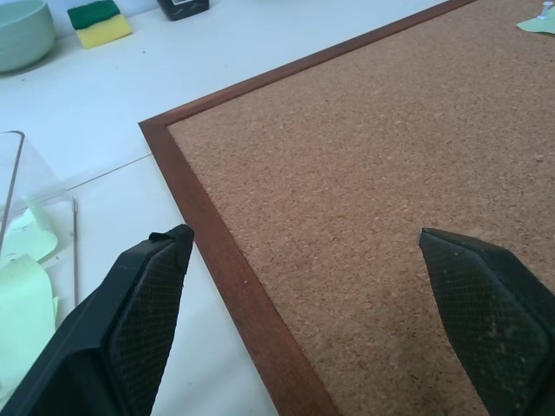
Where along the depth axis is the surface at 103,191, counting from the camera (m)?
0.224 m

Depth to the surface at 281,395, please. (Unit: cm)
11.9 cm

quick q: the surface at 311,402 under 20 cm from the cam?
yes

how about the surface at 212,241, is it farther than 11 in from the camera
no

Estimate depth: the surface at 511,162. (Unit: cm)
17.6 cm

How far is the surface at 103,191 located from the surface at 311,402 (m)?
0.184 m

